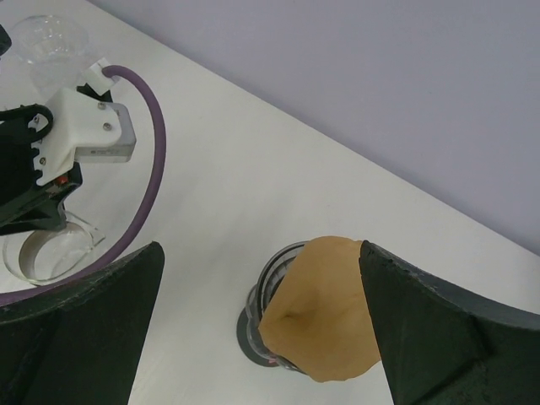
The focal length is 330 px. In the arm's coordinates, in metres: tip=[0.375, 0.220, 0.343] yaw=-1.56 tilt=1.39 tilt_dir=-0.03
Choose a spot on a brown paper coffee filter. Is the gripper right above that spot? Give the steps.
Brown paper coffee filter: pixel (315, 324)
Going straight down, the gripper lands at: (210, 342)
Error right in the picture ≈ 0.056 m
Error up in the picture ≈ -0.016 m, after correcting for the viewing angle (in raw pixels, the point is above the landing spot)
Picture right, in the arm's axes = (cos(yaw), sin(yaw)) = (cos(-1.56), sin(-1.56)) = (0.011, -1.000)
Picture up, in the arm's axes = (-sin(yaw), cos(yaw)) = (1.000, 0.011)
Move = error right · picture right + error up · picture up = 0.056 · (0.011, -1.000) + (-0.016) · (1.000, 0.011) = (-0.015, -0.056) m
New position = tip + move = (0.375, 0.220) + (-0.015, -0.056) = (0.360, 0.164) m
Length of the move = √((-0.015)² + (-0.056)²) = 0.058 m
Lined up (within 0.02 m)? 0.058 ≥ 0.02, so no
